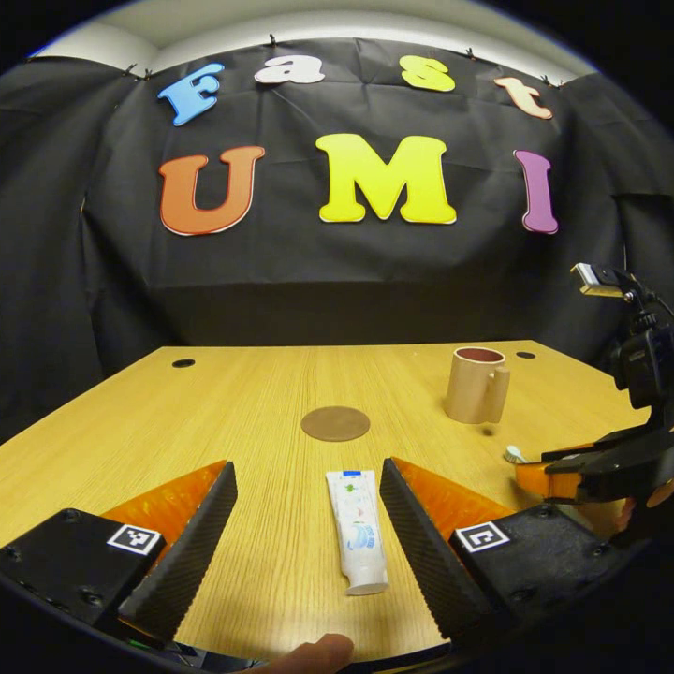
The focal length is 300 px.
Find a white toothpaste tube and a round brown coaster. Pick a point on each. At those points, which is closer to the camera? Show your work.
White toothpaste tube: pixel (358, 534), depth ~ 17.5 cm
Round brown coaster: pixel (336, 422), depth ~ 37.2 cm
Compare the depths: 17.5 < 37.2
Answer: white toothpaste tube
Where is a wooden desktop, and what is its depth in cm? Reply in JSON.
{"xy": [241, 403], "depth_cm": 42.6}
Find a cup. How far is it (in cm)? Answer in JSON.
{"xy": [476, 384], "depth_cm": 32.1}
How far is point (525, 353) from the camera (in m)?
0.604
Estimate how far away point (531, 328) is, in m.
0.685
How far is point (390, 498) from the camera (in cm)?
12.4
